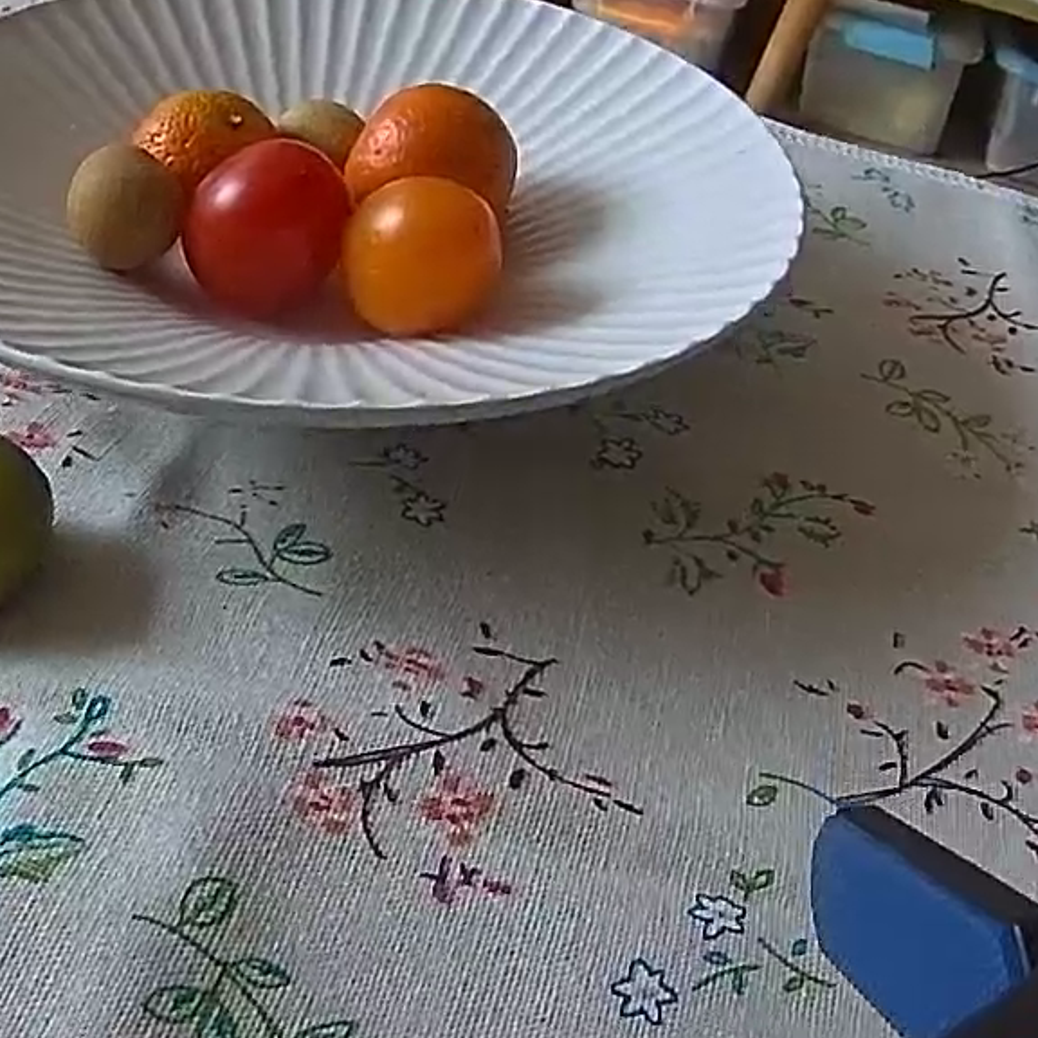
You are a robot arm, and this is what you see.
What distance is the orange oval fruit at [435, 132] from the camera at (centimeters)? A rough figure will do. roughly 28 cm
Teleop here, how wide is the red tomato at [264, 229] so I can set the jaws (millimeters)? roughly 32 mm
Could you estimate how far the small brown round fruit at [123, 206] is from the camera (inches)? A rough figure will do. roughly 11 in
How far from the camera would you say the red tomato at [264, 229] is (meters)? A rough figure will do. roughly 0.27 m
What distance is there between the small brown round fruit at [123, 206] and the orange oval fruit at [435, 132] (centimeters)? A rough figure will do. roughly 7 cm
